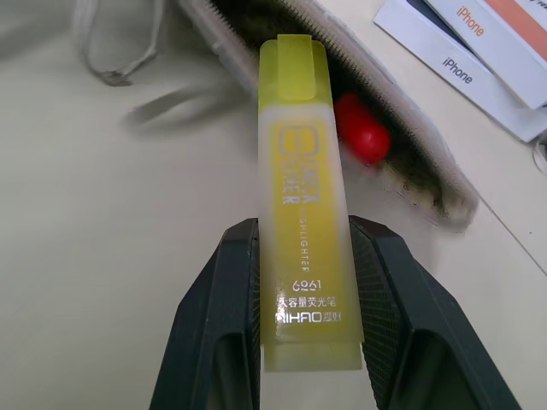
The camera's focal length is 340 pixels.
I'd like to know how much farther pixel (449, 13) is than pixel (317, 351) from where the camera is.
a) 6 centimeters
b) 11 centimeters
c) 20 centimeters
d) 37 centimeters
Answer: c
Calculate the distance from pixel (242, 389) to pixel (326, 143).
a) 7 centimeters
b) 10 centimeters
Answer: a
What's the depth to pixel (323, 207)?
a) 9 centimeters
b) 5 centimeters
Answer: a
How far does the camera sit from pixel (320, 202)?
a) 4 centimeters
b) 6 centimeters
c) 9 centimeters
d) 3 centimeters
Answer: c
